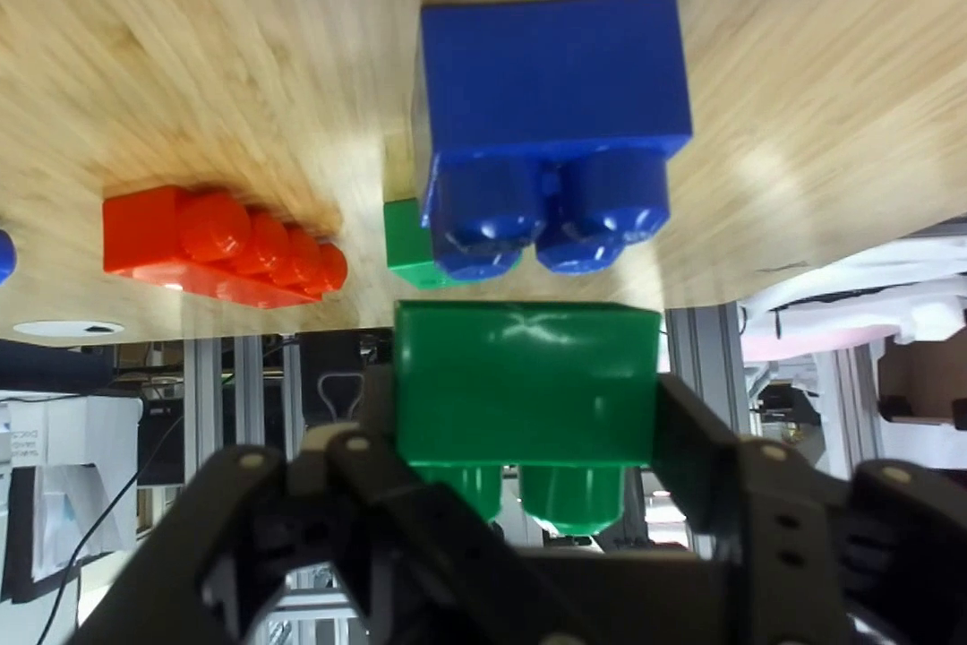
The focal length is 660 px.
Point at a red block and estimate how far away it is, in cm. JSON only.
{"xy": [200, 247], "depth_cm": 26.8}
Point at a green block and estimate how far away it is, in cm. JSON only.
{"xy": [526, 374], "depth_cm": 15.0}
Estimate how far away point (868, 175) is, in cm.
30.5
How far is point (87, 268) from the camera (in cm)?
40.0
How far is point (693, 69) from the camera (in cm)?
19.7
